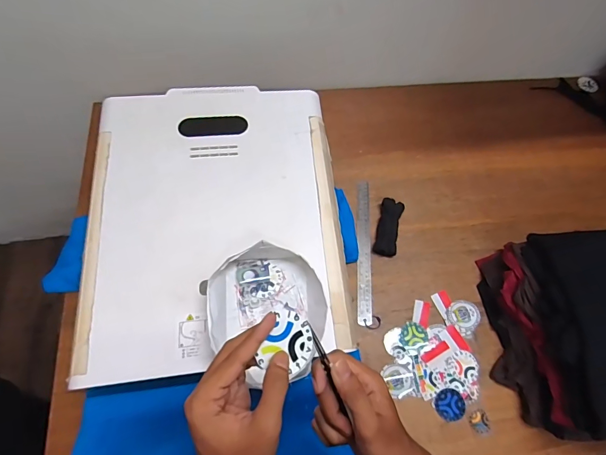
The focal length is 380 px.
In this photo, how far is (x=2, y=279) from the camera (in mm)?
1606

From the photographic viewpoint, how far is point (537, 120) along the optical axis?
936 millimetres

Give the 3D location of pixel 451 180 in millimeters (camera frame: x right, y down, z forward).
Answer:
(351, -110, 873)

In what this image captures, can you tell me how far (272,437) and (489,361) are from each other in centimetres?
56.8

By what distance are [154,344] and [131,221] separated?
0.199 m

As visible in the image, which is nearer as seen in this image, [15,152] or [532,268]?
[532,268]

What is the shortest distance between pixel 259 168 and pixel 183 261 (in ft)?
0.676

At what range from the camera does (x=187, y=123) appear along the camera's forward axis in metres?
0.713

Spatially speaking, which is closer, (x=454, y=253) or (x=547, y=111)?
(x=454, y=253)

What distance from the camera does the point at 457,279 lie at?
30.65 inches

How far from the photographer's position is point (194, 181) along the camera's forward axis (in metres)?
0.667

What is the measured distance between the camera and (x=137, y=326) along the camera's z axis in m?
0.569

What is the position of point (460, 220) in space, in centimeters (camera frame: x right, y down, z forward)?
(35.6, -1.6, 83.0)

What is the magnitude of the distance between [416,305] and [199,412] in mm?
543

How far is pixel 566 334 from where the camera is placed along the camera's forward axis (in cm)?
59.1

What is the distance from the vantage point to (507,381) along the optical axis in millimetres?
685

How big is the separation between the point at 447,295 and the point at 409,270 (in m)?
0.092

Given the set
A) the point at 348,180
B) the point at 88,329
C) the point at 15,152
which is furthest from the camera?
the point at 15,152

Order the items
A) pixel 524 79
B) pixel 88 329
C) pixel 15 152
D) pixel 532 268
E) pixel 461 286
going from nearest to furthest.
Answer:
pixel 88 329 < pixel 532 268 < pixel 461 286 < pixel 524 79 < pixel 15 152

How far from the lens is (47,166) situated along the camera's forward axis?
1.750 metres

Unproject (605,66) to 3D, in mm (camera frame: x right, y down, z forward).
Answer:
(876, -466, 1037)

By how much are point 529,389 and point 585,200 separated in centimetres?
48.4

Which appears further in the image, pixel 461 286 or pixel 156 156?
pixel 461 286
